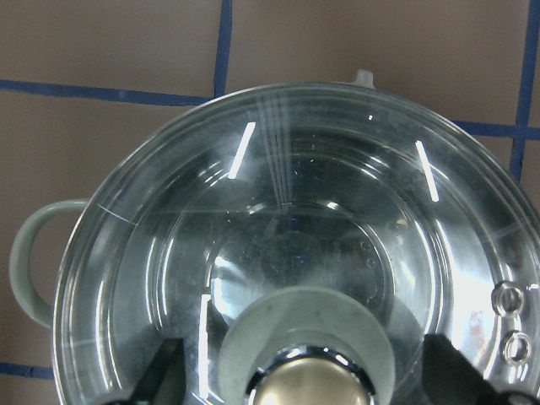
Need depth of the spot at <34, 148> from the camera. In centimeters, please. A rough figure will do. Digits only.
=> 32
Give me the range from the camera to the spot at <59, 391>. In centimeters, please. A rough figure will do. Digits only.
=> 18
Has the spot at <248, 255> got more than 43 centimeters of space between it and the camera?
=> no
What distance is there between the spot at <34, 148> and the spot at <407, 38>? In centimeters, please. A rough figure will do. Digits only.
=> 32
